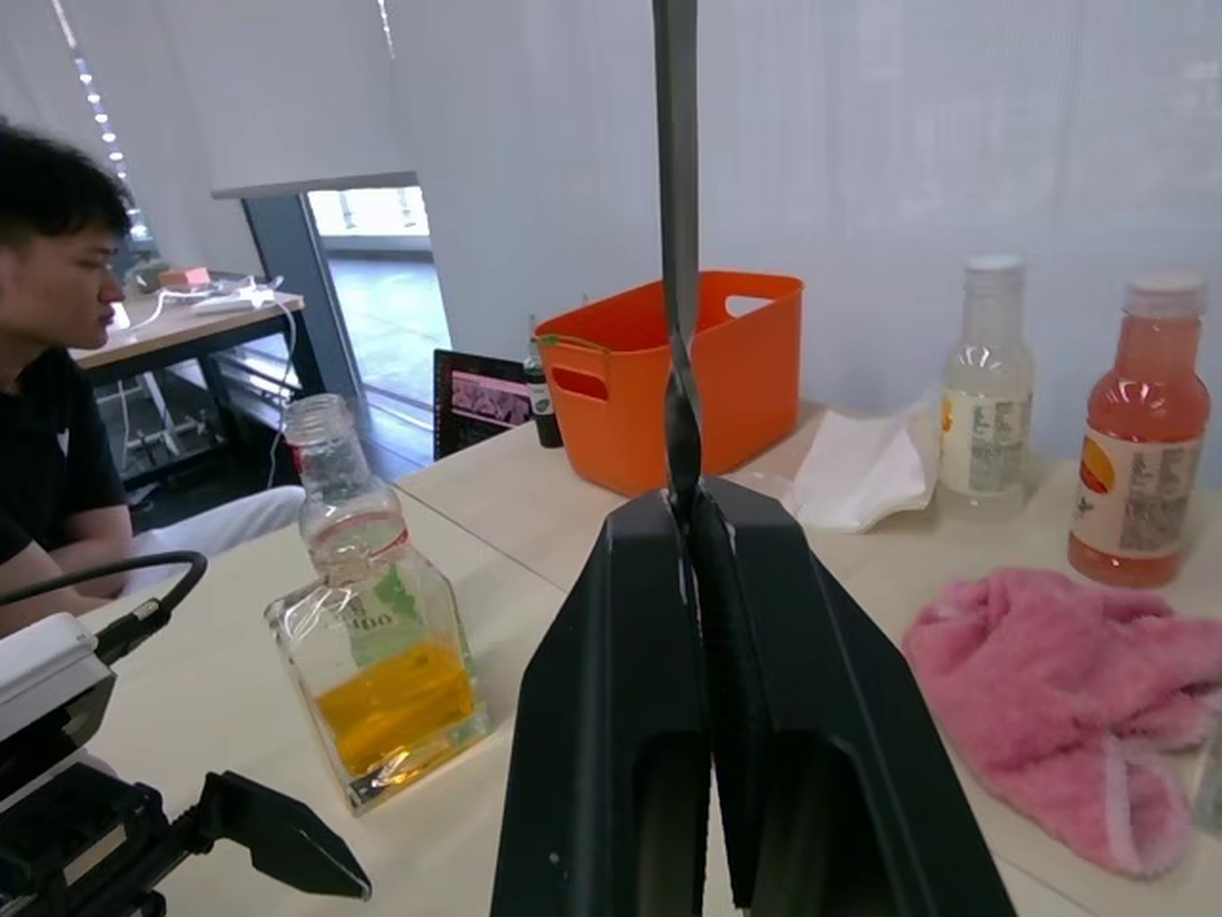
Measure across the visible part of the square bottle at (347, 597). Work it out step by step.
True size: about 8.1 cm
Edges: (276, 629), (429, 562)
Apparent size = sqrt((429 - 276)^2 + (629 - 562)^2) = 167 px
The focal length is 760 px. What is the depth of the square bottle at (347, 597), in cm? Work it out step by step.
Distance from the camera = focal length * true size / apparent size = 760 * 8.1 / 167 = 36.9 cm
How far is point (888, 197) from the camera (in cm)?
81.0
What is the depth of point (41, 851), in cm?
21.8
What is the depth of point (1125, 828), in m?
0.314
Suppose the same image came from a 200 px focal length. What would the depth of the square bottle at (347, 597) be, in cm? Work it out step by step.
Distance from the camera = focal length * true size / apparent size = 200 * 8.1 / 167 = 9.7 cm
